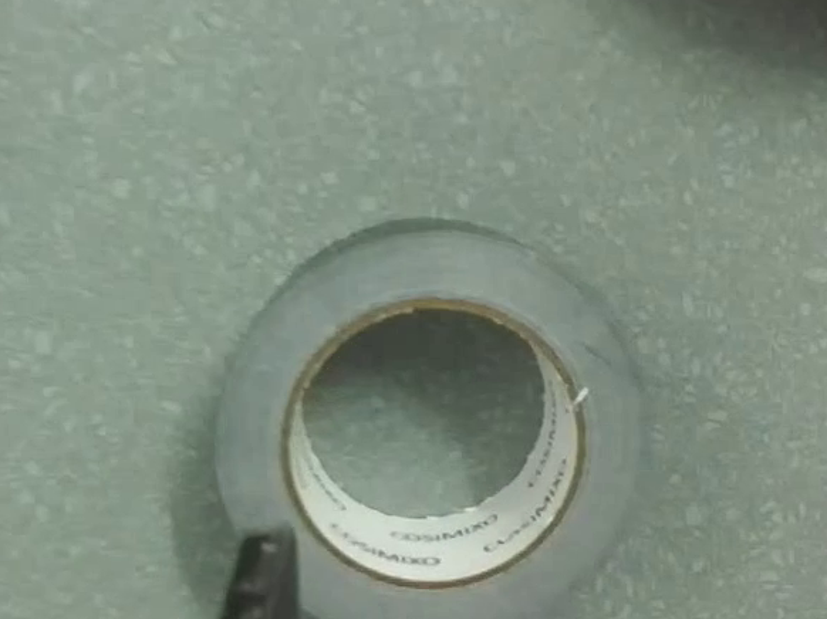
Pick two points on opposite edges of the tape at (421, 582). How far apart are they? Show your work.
Actual size ≈ 11.5 cm
Opposite edges: (281, 286), (576, 581)
Size in the image = √((576 − 281)² + (581 − 286)²) = 417 px
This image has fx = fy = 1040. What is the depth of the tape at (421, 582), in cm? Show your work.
Depth = focal length × actual size / size in the image = 1040 × 11.5 / 417 = 28.7 cm
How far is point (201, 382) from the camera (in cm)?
33.2
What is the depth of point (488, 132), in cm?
31.1
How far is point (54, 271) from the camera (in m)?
0.323
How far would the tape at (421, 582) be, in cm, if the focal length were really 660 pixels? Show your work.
Depth = focal length × actual size / size in the image = 660 × 11.5 / 417 = 18.2 cm
